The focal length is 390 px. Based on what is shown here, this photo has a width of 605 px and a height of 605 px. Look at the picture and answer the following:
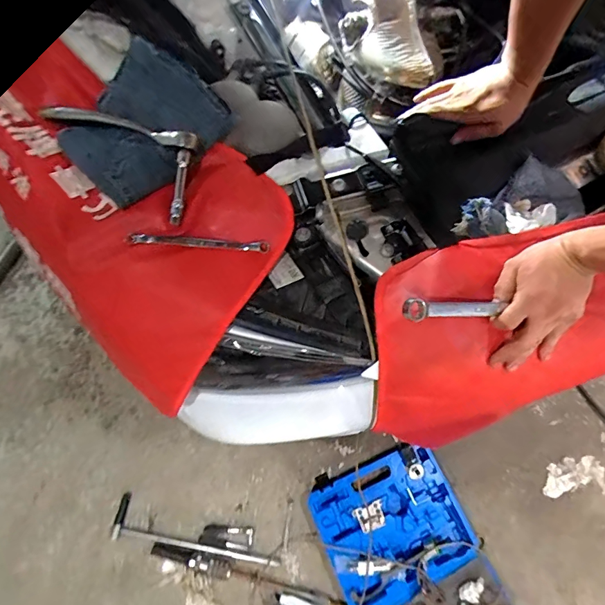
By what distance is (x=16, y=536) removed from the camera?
1.144m

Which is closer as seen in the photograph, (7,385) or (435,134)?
(435,134)

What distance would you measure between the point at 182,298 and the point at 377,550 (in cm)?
100.0

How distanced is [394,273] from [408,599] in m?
1.023

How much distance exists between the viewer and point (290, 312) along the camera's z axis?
502 millimetres

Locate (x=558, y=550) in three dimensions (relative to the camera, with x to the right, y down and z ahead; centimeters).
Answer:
(76.7, 74.2, 115.2)

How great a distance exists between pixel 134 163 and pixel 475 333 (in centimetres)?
46.6

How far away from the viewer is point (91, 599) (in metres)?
1.084

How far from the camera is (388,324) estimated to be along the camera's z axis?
1.541 ft

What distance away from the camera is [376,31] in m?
0.613

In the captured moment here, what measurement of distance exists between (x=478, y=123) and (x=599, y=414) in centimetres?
124.9

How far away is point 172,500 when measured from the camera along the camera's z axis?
1.179 m

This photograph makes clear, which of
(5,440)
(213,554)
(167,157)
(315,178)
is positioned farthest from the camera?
(5,440)

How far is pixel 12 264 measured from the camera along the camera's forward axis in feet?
4.923

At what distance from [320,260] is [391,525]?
938 mm

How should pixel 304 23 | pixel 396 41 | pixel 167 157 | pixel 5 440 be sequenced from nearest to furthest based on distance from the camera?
pixel 167 157 < pixel 396 41 < pixel 304 23 < pixel 5 440

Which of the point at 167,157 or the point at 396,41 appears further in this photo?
the point at 396,41

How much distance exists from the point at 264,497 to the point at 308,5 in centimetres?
129.0

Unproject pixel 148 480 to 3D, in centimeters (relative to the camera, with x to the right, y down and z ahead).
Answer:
(-46.9, 54.1, 117.3)

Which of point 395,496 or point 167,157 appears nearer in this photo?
point 167,157

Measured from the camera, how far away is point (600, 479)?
1225 mm

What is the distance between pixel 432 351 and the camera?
47.2cm

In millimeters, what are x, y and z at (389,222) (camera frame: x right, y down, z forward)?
(122, -112, 541)
